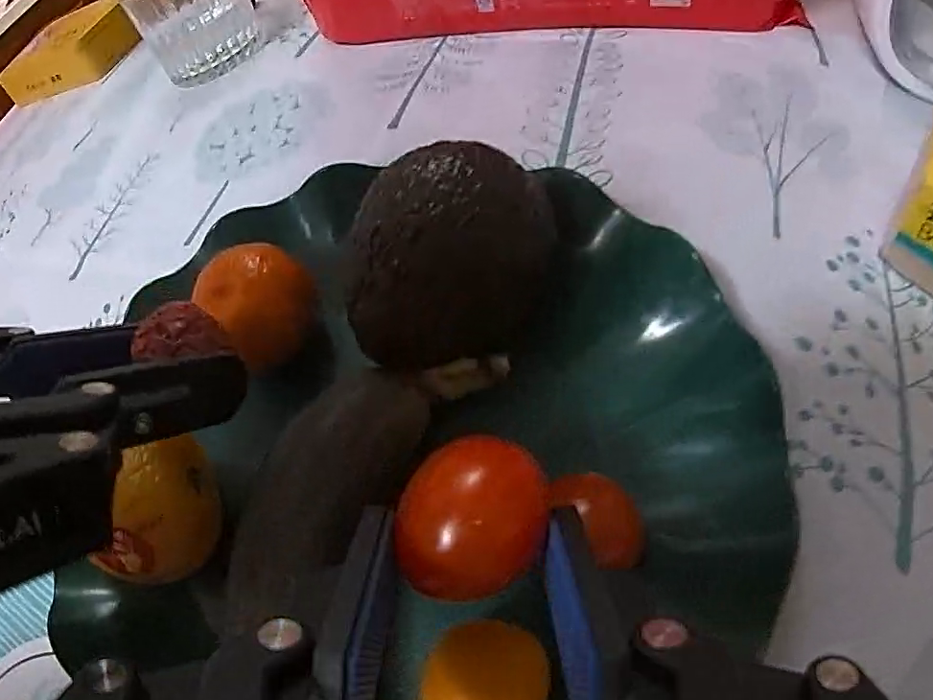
Prompt: The red tomato at pixel <474, 508> — depth (centimetres)? Format: JSON
Response: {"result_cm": 11.0}

Prompt: The orange at pixel <484, 690> — depth (centimetres)? Format: JSON
Response: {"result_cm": 11.8}

Prompt: The dark green wavy plate — depth (centimetres)? Format: JSON
Response: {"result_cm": 16.9}

Prompt: Verify: width of the red tomato at pixel <474, 508> > 1.3 cm? Format: JSON
Response: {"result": true}

Prompt: Judging from the image, how far is the red tomato at pixel <474, 508> from the dark green wavy plate at pixel <639, 379> (centimetres)? Format: JSON
Response: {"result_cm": 8.1}

